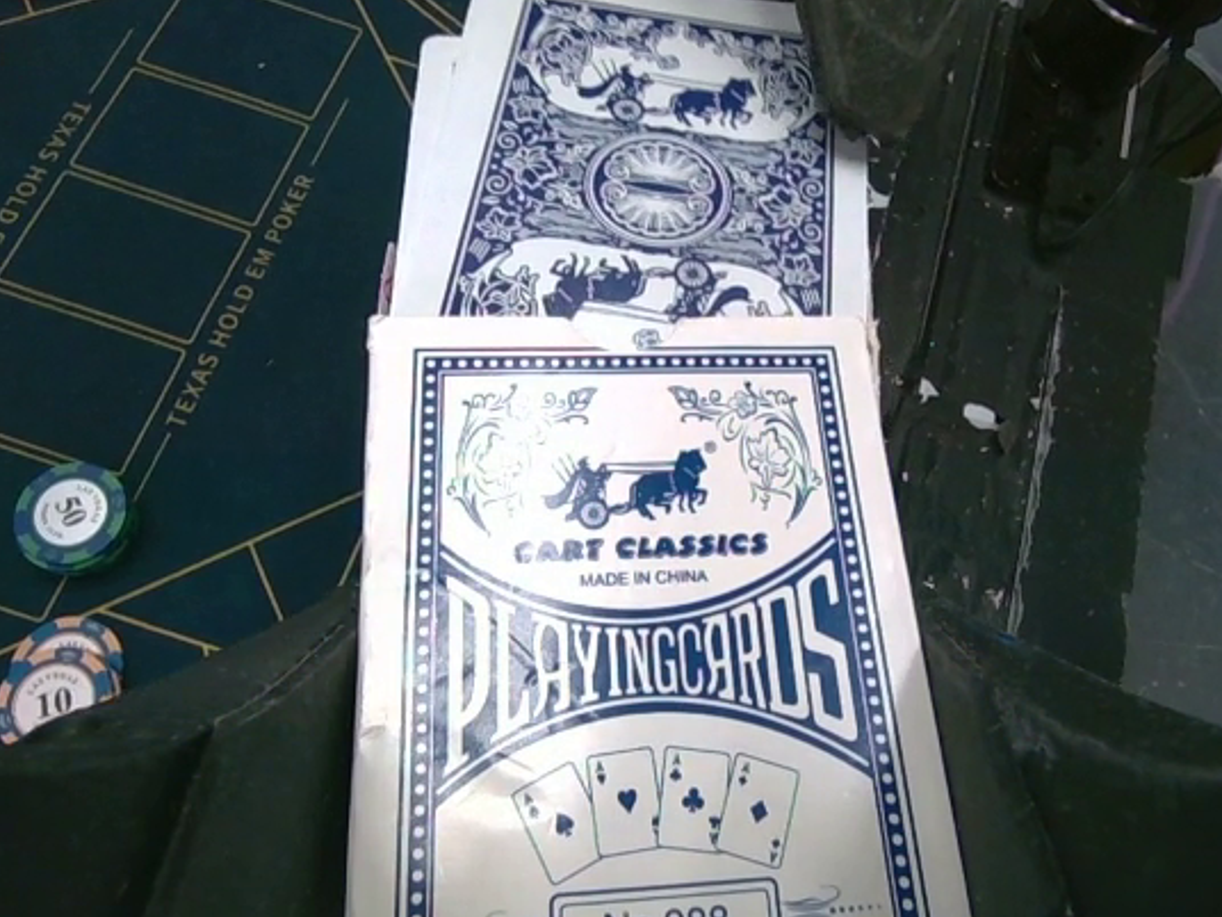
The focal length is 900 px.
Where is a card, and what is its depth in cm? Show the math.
Pixel: (621, 774)
Edges: (618, 750), (632, 852)
Size in the image = √((632 − 618)² + (852 − 750)²) = 103 px
Physical size ≈ 1.0 cm
Depth = focal length × physical size / size in the image = 900 × 1.0 / 103 = 8.7 cm
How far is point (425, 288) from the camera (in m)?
0.119
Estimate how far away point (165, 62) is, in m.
0.425
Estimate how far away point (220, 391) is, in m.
0.381
